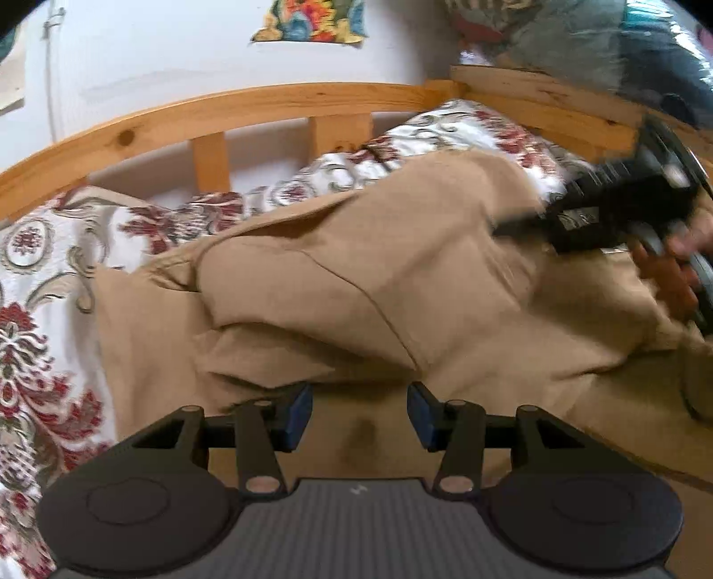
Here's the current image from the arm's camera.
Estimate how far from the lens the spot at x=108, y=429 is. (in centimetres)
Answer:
Roughly 17.0 centimetres.
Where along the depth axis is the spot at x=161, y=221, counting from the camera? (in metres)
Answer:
I'd estimate 0.342 metres.
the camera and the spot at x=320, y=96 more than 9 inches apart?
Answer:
Yes
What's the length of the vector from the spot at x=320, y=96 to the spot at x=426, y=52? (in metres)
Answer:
About 0.342 metres, straight-line.
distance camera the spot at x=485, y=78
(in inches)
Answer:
Looks like 21.4 inches.
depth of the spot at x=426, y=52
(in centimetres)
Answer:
It's roughly 60.4 centimetres from the lens.
